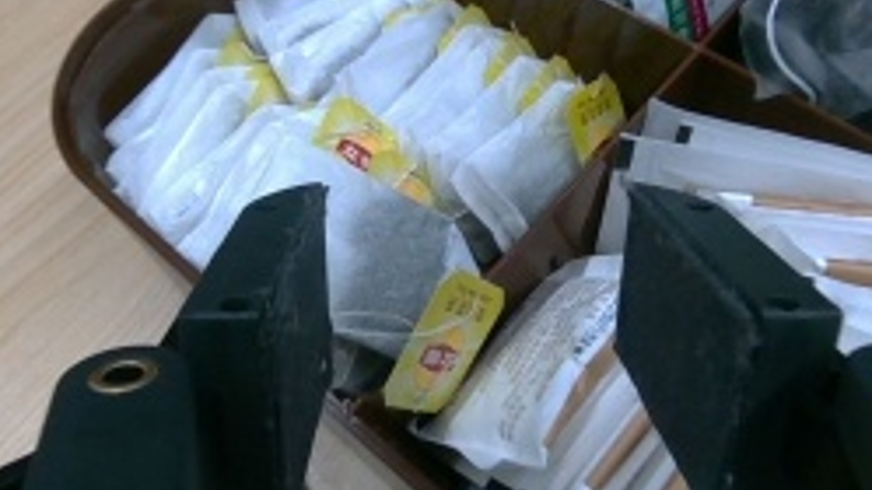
physical length of the yellow tag (cm): 3.3
the yellow tag distance from viewpoint (cm): 16.5
estimated width of the yellow tag (cm): 1.4
measured depth of the tea bag (cm): 17.8
